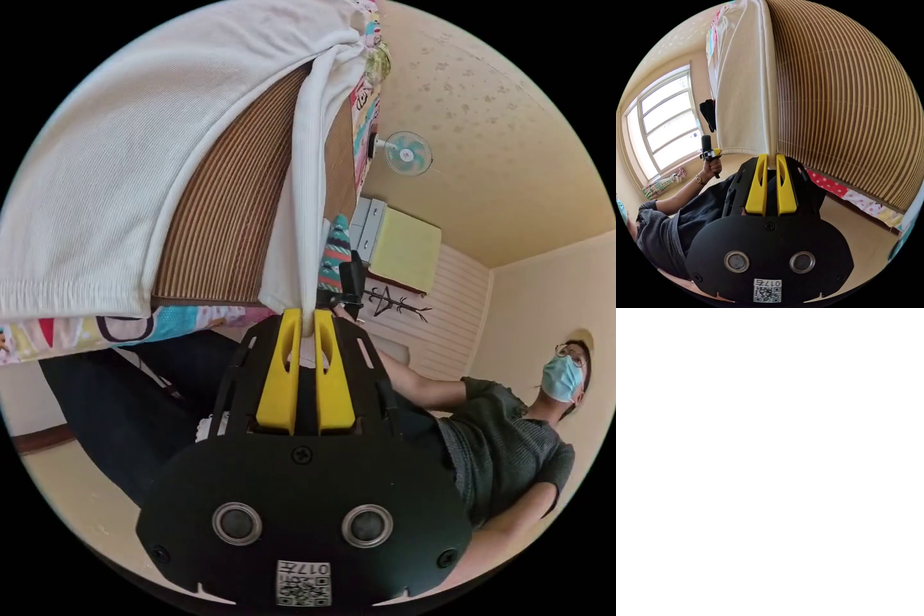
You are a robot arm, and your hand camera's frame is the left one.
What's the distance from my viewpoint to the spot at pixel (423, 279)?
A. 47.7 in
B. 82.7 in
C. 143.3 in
B

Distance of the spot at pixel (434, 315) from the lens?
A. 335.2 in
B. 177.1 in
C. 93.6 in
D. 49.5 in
C

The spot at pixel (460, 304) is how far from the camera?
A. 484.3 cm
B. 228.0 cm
B

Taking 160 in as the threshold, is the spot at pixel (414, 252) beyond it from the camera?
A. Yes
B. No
B

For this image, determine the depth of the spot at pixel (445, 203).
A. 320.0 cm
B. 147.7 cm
B

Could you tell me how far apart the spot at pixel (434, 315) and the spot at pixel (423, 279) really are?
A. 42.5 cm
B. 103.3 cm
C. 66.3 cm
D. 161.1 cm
C

